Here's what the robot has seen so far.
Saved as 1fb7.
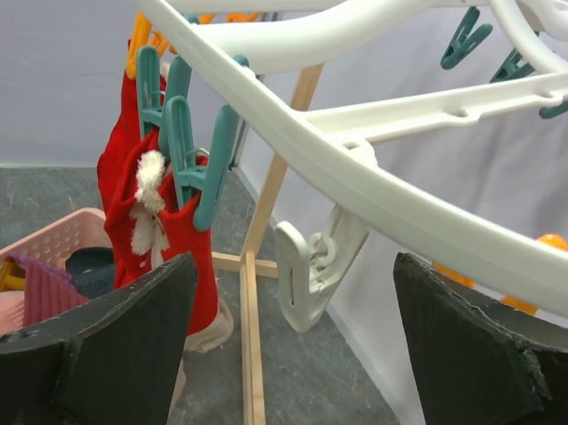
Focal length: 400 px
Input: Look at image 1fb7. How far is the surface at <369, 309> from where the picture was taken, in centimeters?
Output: 59.8 cm
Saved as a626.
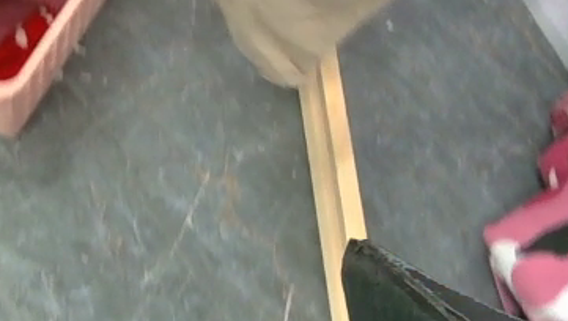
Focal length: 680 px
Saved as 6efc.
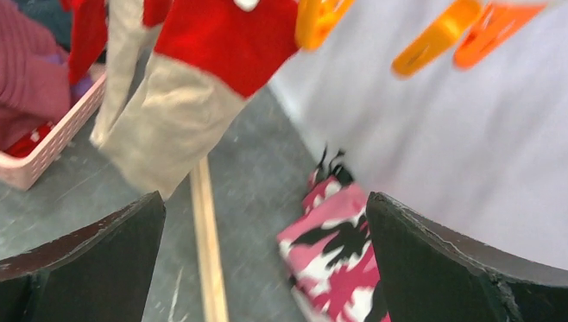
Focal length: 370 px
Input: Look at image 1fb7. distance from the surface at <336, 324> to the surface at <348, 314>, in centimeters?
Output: 2.6 cm
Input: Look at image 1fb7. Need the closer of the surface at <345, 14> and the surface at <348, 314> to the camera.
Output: The surface at <345, 14>
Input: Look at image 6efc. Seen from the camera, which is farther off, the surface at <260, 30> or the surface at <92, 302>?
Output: The surface at <260, 30>
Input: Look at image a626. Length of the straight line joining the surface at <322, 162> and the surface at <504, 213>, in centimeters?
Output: 14.2 cm
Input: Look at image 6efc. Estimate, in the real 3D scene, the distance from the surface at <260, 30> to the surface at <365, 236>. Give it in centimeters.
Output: 36.0 cm
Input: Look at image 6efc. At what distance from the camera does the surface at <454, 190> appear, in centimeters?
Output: 51.5 cm
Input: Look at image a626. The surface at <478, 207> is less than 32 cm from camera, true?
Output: No
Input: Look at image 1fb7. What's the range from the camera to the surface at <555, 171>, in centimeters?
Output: 39.4 cm
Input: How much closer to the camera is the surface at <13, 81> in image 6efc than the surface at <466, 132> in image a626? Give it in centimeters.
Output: 14.3 cm
